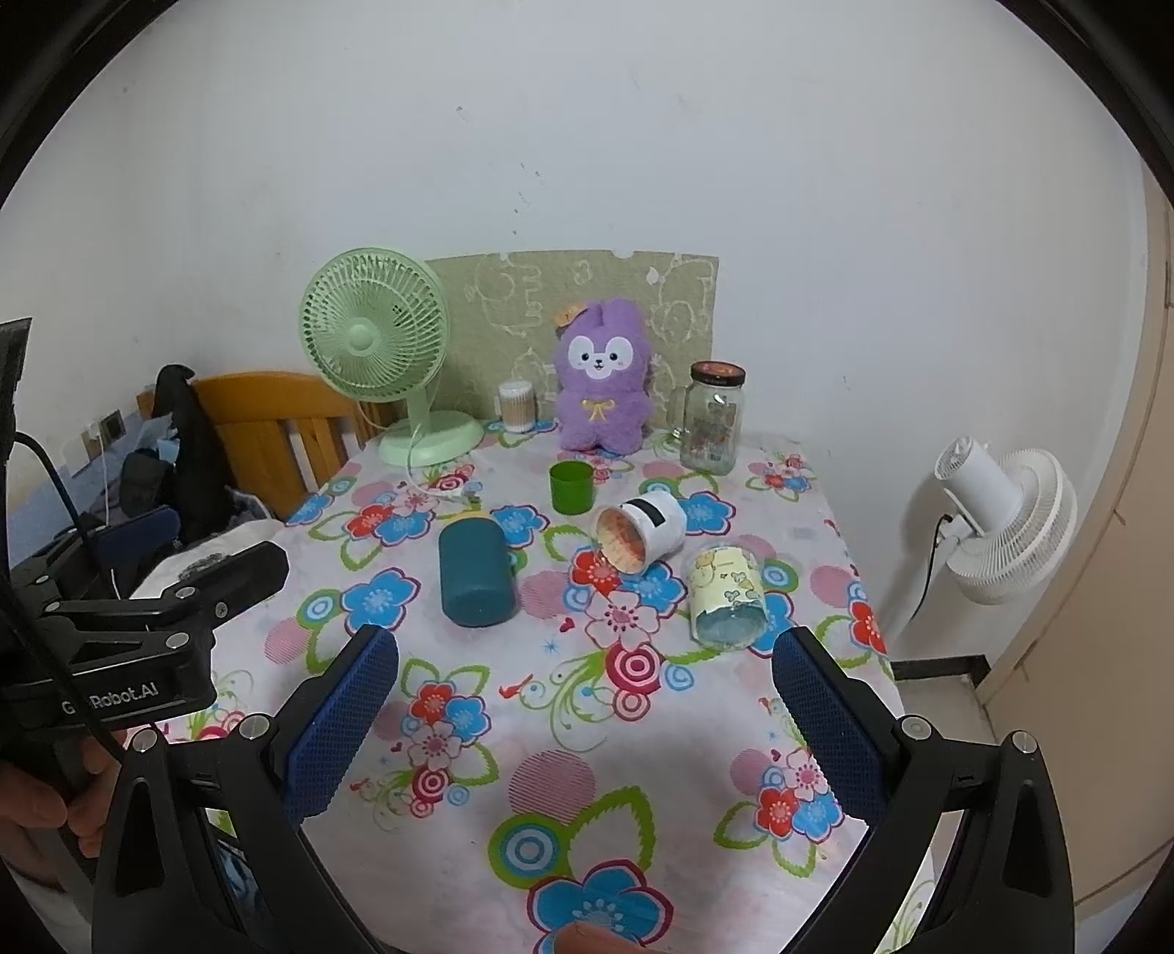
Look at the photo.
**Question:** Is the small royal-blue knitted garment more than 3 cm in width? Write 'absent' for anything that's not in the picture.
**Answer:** absent

**Question:** Give a pixel on the small green cup, and its distance along the optical axis in cm. Write 'absent' for anything that's not in the picture.
**Answer:** (571,486), 51 cm

**Question:** i need the depth for the pale yellow cartoon cup
(Unit: cm)
Write 'absent' for anything that's not in the picture.
**Answer:** The camera is 33 cm from the pale yellow cartoon cup.

**Question:** Give me the depth of the dark teal cup. (Unit: cm)
Write 'absent' for anything that's not in the picture.
**Answer:** The camera is 38 cm from the dark teal cup.

